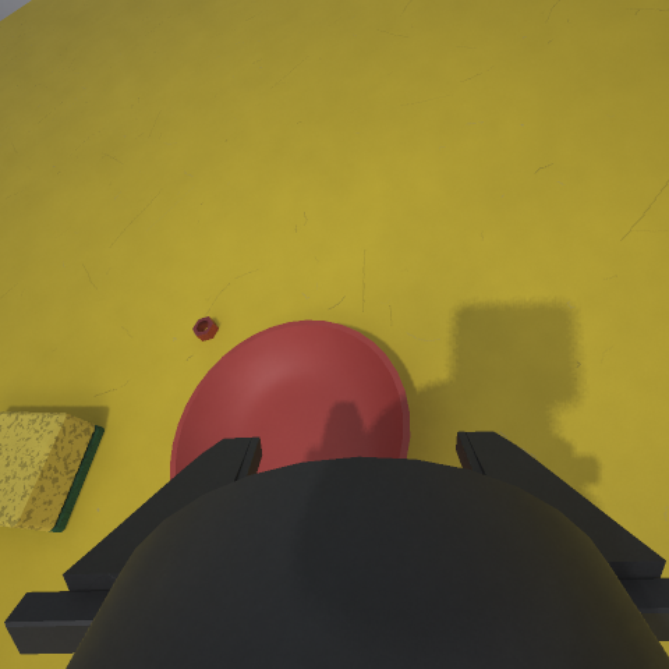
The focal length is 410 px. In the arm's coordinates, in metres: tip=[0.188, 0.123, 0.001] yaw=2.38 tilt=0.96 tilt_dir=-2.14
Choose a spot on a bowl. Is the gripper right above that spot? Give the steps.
Bowl: pixel (298, 399)
Where the gripper would land if lowered straight down: (398, 481)
Offset right in the picture ≈ -0.052 m
Offset up in the picture ≈ 0.049 m
Picture right, in the arm's axes = (cos(yaw), sin(yaw)) = (cos(2.38), sin(2.38)) = (-0.724, 0.690)
Picture up, in the arm's axes = (-sin(yaw), cos(yaw)) = (-0.690, -0.724)
Move = offset right × picture right + offset up × picture up = -0.052 × (-0.724, 0.690) + 0.049 × (-0.690, -0.724) = (0.004, -0.071) m
Target = tip + move = (0.188, 0.123) + (0.004, -0.071) = (0.192, 0.052) m
Length of the move = √(0.004² + (-0.071)²) = 0.071 m
Lined up (within 0.02 m)? 0.071 ≥ 0.02, so no
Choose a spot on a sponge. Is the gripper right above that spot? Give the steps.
Sponge: pixel (7, 470)
Where the gripper would land if lowered straight down: (398, 481)
Offset right in the picture ≈ -0.202 m
Offset up in the picture ≈ 0.021 m
Picture right, in the arm's axes = (cos(yaw), sin(yaw)) = (cos(2.38), sin(2.38)) = (-0.724, 0.690)
Picture up, in the arm's axes = (-sin(yaw), cos(yaw)) = (-0.690, -0.724)
Move = offset right × picture right + offset up × picture up = -0.202 × (-0.724, 0.690) + 0.021 × (-0.690, -0.724) = (0.132, -0.155) m
Target = tip + move = (0.188, 0.123) + (0.132, -0.155) = (0.320, -0.032) m
Length of the move = √(0.132² + (-0.155)²) = 0.204 m
Lined up (within 0.02 m)? 0.204 ≥ 0.02, so no
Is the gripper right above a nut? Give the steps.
Nut: pixel (202, 326)
Where the gripper would land if lowered straight down: (398, 481)
Offset right in the picture ≈ -0.121 m
Offset up in the picture ≈ 0.108 m
Picture right, in the arm's axes = (cos(yaw), sin(yaw)) = (cos(2.38), sin(2.38)) = (-0.724, 0.690)
Picture up, in the arm's axes = (-sin(yaw), cos(yaw)) = (-0.690, -0.724)
Move = offset right × picture right + offset up × picture up = -0.121 × (-0.724, 0.690) + 0.108 × (-0.690, -0.724) = (0.013, -0.162) m
Target = tip + move = (0.188, 0.123) + (0.013, -0.162) = (0.201, -0.039) m
Length of the move = √(0.013² + (-0.162)²) = 0.163 m
Lined up (within 0.02 m)? 0.163 ≥ 0.02, so no
